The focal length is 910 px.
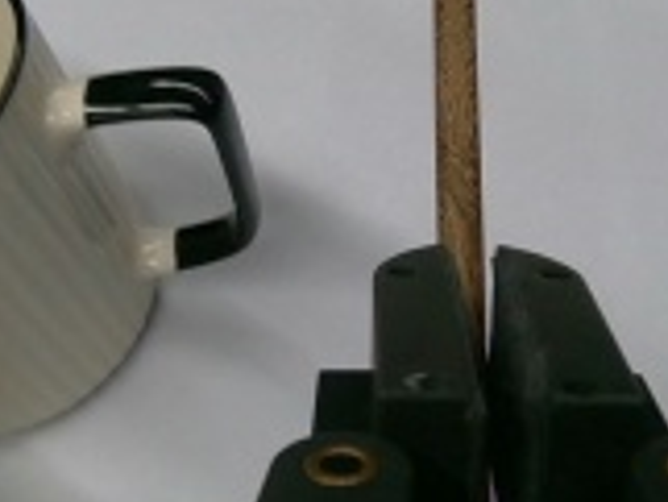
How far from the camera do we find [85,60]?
1.028 feet

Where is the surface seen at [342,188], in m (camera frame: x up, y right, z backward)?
(0.019, 0.003, -0.272)

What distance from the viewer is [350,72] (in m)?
0.295

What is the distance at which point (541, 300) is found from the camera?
0.296 ft

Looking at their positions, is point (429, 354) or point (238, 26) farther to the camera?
point (238, 26)

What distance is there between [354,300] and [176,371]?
5.2cm

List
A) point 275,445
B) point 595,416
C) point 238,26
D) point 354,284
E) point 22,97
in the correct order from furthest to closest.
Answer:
point 238,26 > point 354,284 > point 275,445 > point 22,97 > point 595,416

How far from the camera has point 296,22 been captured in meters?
0.309

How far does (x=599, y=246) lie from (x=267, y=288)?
0.309ft

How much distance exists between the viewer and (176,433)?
0.783 ft

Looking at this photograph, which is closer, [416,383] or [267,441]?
[416,383]

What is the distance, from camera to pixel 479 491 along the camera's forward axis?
7.9 cm

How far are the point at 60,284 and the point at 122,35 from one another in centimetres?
13.8

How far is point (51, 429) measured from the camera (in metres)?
0.244

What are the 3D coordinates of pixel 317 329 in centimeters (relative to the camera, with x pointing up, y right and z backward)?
(-2.2, -0.4, -24.9)

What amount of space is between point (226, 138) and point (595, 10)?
158 mm

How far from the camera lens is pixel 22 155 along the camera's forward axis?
18.1 centimetres
